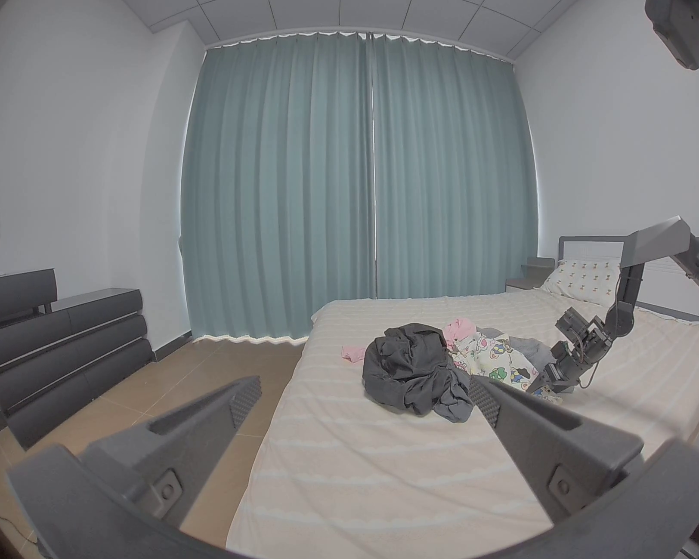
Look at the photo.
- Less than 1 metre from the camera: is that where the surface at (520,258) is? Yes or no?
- no
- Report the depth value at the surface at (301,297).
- 1.80 metres, roughly.
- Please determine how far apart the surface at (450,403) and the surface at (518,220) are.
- About 2.06 metres apart.
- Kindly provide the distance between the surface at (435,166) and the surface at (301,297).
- Somewhere around 1.56 metres.
